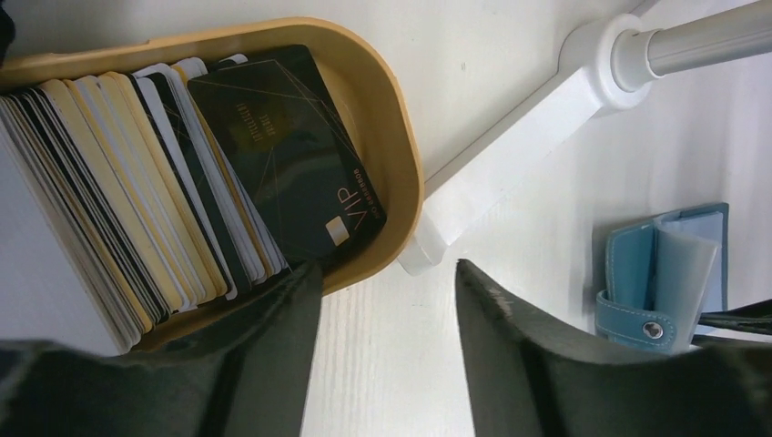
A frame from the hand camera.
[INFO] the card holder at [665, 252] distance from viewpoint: 11 in
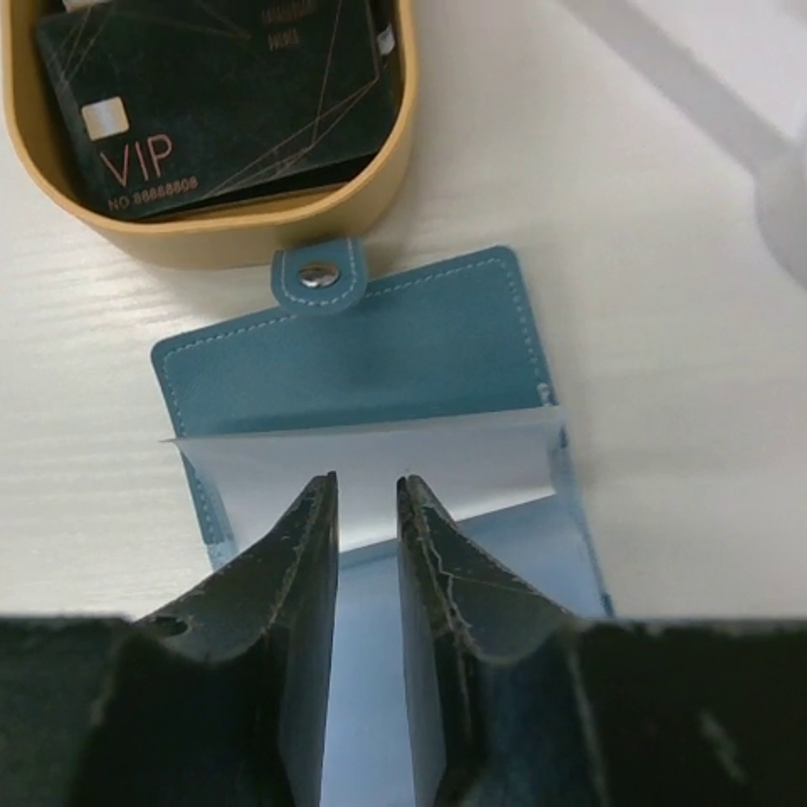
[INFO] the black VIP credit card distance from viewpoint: 8 in
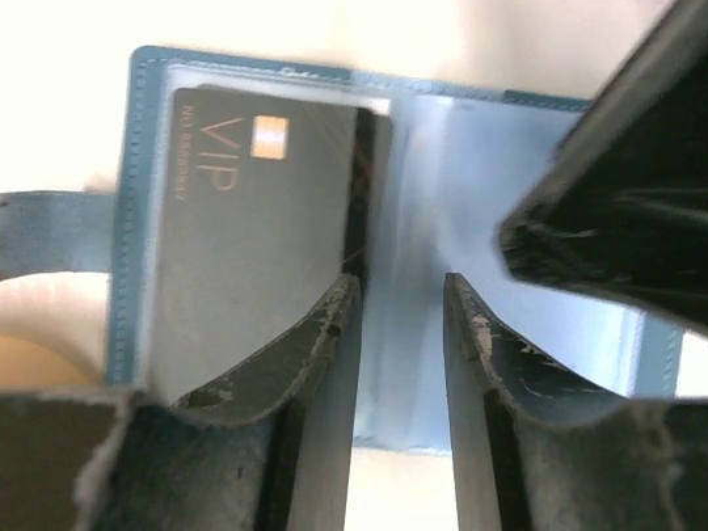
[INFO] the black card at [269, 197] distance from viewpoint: 6 in
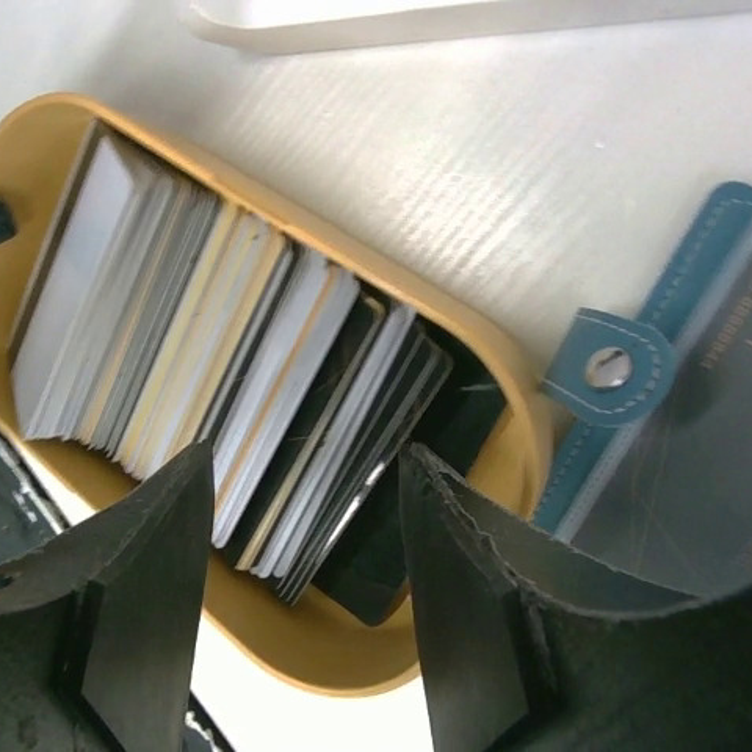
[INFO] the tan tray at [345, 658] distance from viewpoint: 7 in
